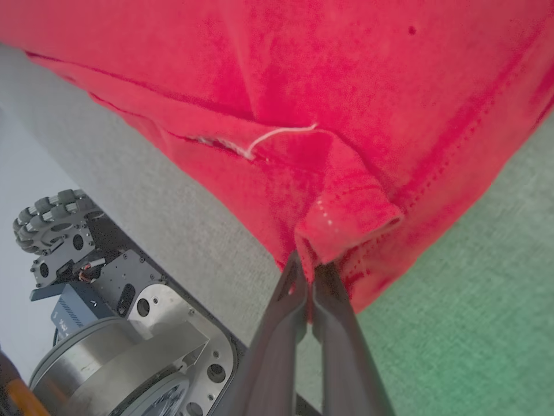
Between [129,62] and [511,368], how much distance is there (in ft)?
0.560

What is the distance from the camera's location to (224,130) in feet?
0.333

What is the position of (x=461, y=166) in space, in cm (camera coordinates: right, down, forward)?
(5.0, -1.1, 7.2)

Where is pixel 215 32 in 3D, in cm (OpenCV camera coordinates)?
(-2.1, -6.0, 9.9)

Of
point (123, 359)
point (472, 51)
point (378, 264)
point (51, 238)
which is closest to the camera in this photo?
point (472, 51)

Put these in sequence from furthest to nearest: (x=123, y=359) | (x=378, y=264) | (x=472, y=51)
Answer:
(x=123, y=359), (x=378, y=264), (x=472, y=51)

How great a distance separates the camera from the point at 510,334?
0.239ft

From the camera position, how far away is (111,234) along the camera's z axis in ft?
1.281

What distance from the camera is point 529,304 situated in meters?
0.069

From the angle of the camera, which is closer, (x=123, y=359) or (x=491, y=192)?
(x=491, y=192)

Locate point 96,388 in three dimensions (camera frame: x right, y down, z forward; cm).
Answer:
(-15.8, 15.8, 25.9)

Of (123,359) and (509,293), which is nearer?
(509,293)

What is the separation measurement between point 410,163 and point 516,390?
7.3 centimetres

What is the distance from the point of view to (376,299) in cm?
9.4

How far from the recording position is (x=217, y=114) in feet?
0.338

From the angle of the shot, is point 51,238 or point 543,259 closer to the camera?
point 543,259

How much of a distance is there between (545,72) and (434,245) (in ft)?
0.163

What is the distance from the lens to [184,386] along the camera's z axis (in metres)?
0.317

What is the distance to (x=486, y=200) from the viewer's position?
0.233 ft

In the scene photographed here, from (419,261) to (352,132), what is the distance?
44 millimetres

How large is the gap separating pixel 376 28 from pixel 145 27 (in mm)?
88

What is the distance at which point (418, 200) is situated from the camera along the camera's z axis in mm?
78
